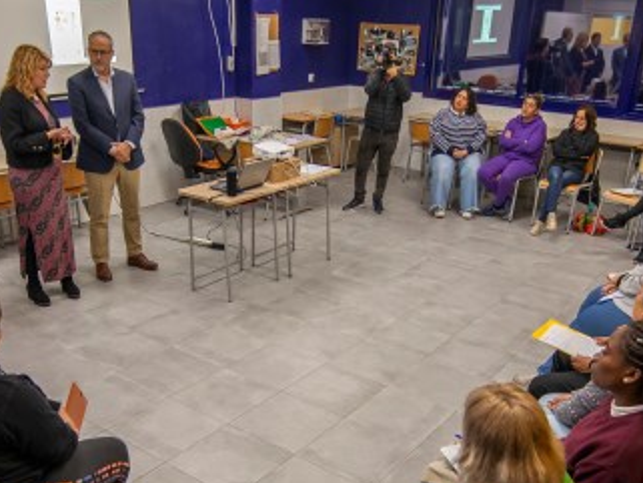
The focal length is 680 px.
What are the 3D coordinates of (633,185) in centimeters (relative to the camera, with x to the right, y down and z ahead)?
(341, -59, 753)

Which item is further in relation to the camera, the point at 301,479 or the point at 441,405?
the point at 441,405

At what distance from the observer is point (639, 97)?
323 inches

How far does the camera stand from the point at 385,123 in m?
7.44

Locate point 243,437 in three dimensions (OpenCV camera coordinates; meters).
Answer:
(-0.41, 1.03, 3.45)

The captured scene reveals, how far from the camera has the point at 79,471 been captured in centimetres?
219

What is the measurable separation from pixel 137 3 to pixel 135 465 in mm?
5311

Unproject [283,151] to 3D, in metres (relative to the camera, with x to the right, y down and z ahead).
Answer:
(-0.34, -0.78, 6.11)

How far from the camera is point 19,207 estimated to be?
4.74 metres

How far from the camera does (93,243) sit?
17.6 feet

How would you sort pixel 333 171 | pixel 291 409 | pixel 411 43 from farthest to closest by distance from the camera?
pixel 411 43
pixel 333 171
pixel 291 409

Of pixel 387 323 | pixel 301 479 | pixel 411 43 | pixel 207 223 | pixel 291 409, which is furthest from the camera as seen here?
pixel 411 43

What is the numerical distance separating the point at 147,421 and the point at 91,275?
2254 millimetres

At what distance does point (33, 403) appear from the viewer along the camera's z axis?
2.03m

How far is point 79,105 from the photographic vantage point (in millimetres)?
5078

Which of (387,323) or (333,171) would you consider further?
(333,171)

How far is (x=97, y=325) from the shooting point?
4.62 m

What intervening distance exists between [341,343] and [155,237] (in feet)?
9.07

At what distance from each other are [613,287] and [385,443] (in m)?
1.53

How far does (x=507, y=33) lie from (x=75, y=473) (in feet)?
31.1

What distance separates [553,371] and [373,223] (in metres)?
4.06

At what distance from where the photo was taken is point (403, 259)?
20.3ft

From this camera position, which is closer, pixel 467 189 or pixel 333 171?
pixel 333 171
